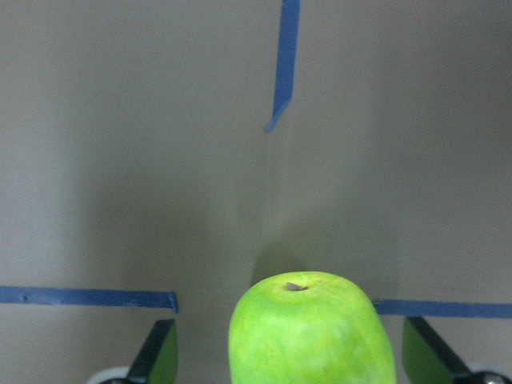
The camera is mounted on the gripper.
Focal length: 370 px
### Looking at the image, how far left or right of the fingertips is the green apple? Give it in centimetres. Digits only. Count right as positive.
1

